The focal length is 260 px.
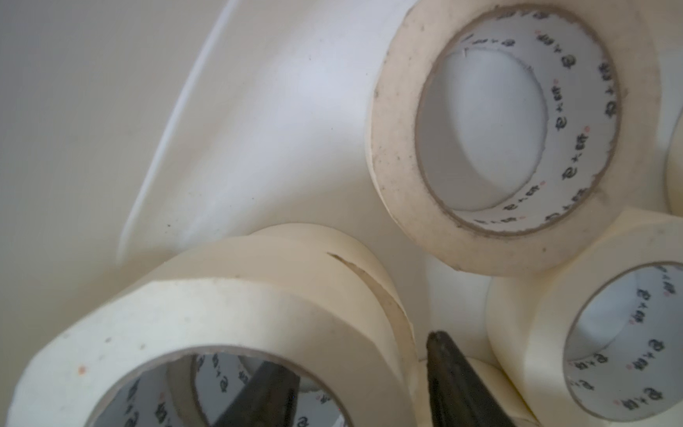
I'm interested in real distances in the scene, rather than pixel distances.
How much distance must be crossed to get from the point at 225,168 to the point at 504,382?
0.191 metres

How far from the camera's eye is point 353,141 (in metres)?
0.133

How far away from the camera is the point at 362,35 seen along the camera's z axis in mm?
122

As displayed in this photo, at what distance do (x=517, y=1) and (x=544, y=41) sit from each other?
2.8 cm

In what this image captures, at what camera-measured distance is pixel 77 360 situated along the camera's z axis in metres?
0.074

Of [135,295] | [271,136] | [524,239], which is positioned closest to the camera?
[135,295]

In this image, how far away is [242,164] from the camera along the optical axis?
0.133 m

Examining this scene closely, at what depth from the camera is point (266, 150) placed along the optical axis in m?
0.132

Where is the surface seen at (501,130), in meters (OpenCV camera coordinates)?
(0.085, -0.042, 0.134)

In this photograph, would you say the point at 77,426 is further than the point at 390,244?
No

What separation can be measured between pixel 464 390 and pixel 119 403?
10.0cm

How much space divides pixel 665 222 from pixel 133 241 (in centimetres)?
25.5

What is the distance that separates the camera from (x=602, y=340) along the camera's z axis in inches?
6.33

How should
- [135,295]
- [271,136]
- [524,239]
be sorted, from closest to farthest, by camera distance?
[135,295]
[524,239]
[271,136]

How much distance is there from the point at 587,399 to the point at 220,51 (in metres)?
0.248

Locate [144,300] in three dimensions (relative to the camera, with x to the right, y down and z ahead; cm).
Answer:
(-5.0, 2.0, 7.0)

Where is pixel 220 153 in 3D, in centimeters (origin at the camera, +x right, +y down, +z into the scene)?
(-5.9, -2.7, 13.1)

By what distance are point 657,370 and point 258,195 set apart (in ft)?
0.785

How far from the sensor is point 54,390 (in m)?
0.076

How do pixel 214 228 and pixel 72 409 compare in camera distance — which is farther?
pixel 214 228

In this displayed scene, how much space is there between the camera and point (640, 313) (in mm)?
155

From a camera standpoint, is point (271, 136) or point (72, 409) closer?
point (72, 409)

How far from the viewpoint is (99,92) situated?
0.123m
